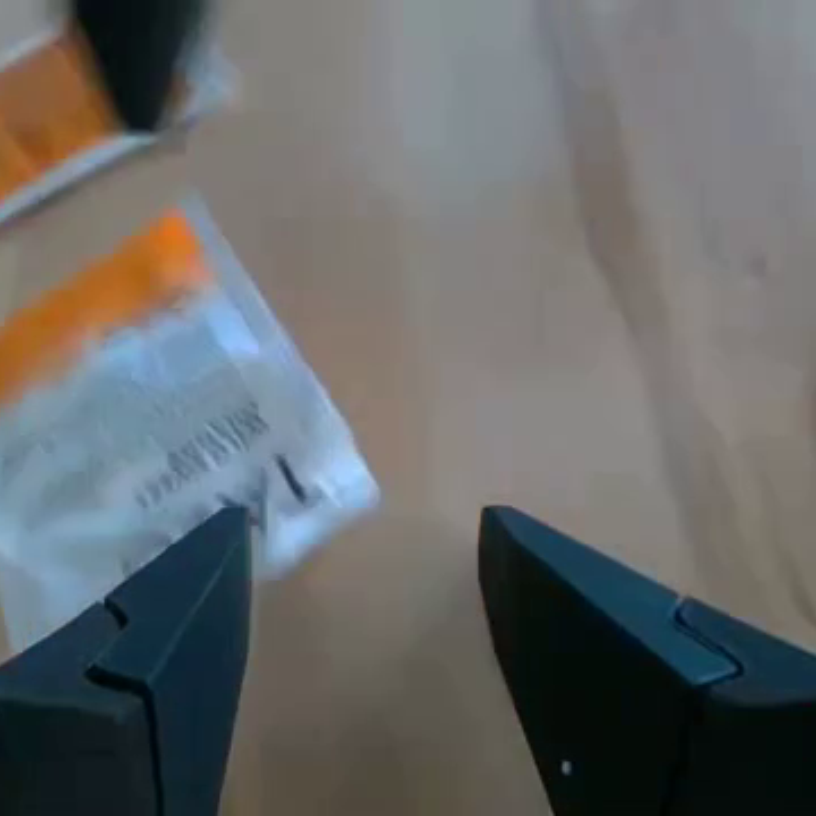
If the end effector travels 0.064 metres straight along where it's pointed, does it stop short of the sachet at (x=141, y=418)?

Nope

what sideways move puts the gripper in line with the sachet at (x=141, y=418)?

Left 41 millimetres

